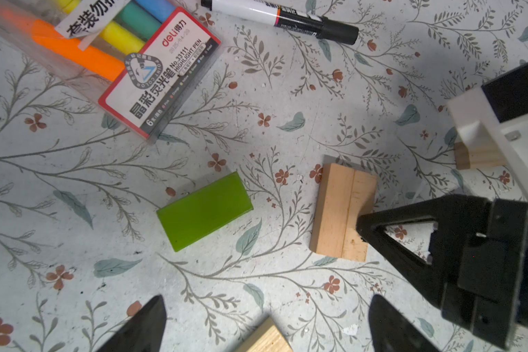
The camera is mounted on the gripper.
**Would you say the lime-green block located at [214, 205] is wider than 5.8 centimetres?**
no

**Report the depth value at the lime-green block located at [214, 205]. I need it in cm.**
~16.4 centimetres

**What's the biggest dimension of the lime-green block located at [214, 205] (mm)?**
~60 millimetres

